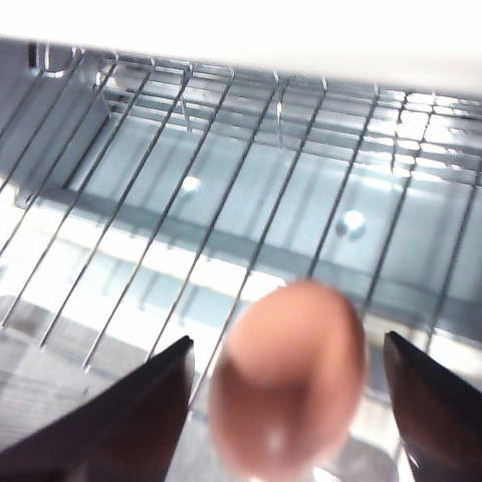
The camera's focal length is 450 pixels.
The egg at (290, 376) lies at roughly 11 centimeters from the camera.
